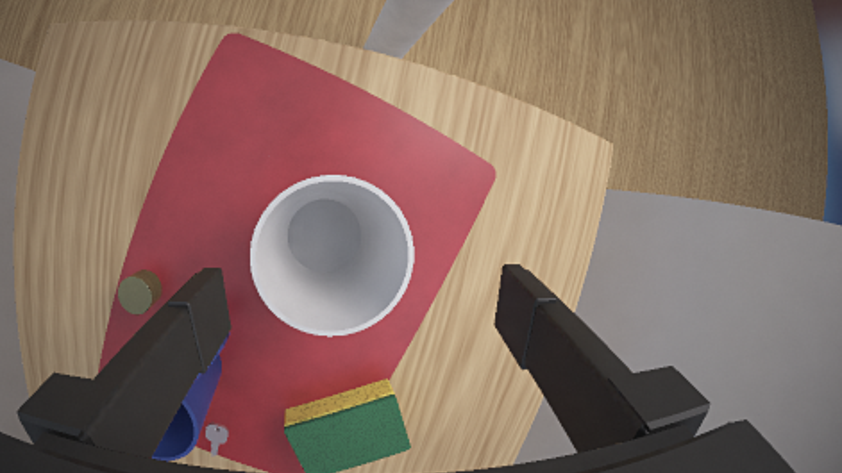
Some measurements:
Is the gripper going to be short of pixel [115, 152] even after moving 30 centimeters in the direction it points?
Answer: nope
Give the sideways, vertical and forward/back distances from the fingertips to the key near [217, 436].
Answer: 13.4 centimeters to the left, then 19.8 centimeters down, then 11.8 centimeters forward
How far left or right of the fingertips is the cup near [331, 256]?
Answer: 2.3 centimeters to the left
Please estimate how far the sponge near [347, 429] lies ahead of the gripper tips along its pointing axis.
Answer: 11.1 centimeters
